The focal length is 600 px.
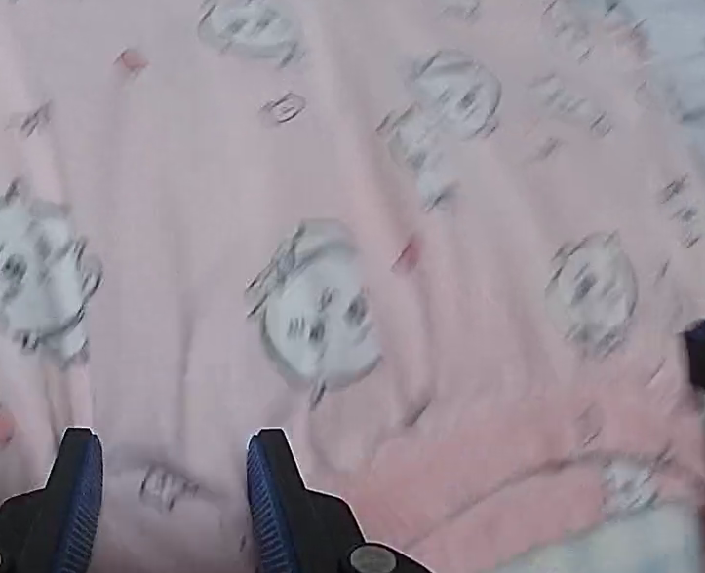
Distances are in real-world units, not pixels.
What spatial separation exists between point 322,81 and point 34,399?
0.444 feet

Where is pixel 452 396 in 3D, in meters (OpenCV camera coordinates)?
(0.027, 0.028, 0.156)

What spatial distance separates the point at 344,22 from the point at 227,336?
0.144m

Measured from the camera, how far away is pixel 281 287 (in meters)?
0.143

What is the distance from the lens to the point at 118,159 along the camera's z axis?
135 mm

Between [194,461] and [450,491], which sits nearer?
[194,461]

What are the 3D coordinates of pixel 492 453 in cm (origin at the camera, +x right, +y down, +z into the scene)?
(4.0, 4.4, 15.6)

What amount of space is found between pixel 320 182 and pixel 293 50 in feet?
0.188

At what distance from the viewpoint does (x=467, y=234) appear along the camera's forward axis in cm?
18.6

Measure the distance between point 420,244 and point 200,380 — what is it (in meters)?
0.079

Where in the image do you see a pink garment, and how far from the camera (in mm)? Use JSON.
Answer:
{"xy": [165, 116], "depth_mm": 149}

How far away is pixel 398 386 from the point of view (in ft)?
0.486

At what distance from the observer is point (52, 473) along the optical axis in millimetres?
86

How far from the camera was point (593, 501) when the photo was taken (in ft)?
0.557

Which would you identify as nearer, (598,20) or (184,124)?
(184,124)

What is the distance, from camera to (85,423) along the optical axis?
104mm

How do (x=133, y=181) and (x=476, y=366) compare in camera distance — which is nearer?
(x=133, y=181)

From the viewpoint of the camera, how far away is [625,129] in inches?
11.82
